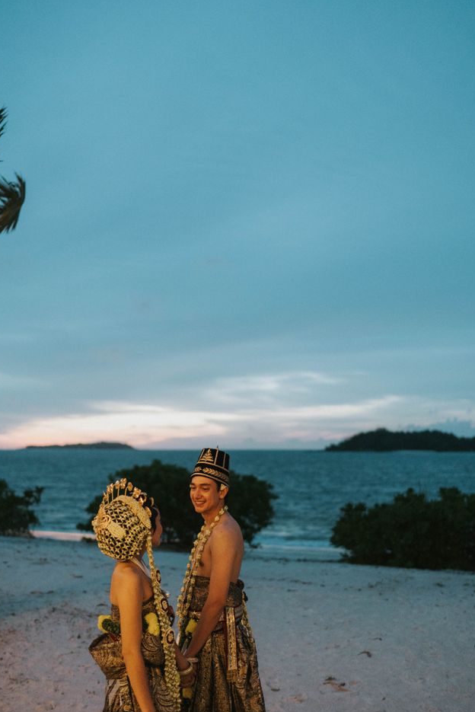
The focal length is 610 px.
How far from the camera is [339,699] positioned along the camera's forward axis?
19.0 ft

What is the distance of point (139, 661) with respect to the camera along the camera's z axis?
2781 millimetres

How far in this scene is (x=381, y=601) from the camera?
967cm

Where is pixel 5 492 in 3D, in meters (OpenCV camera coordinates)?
(-7.01, 4.14, 18.54)

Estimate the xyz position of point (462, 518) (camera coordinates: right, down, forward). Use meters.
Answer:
(4.65, 3.36, 12.67)

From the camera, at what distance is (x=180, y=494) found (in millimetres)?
16437

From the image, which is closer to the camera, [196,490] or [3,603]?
[196,490]

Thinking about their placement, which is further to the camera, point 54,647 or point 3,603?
point 3,603

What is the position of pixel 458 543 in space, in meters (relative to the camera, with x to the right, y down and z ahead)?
(4.66, 3.96, 12.91)

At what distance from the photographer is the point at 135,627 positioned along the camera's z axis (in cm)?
276

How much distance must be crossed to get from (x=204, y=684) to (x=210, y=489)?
41.3 inches

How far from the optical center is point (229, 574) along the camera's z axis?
3.32 meters

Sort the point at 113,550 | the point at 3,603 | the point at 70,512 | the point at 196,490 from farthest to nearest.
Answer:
1. the point at 70,512
2. the point at 3,603
3. the point at 196,490
4. the point at 113,550

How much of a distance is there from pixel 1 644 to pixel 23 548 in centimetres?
720

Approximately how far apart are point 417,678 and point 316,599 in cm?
357

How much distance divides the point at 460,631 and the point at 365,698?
2.74 meters

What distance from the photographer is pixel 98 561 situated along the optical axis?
41.7ft

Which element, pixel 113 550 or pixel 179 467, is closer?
pixel 113 550

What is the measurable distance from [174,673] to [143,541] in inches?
28.5

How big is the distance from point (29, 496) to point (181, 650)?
15898 millimetres

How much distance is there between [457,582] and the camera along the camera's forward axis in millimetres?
11051

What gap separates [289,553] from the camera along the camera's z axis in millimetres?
18823

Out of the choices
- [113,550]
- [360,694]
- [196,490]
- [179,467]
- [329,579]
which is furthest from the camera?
[179,467]
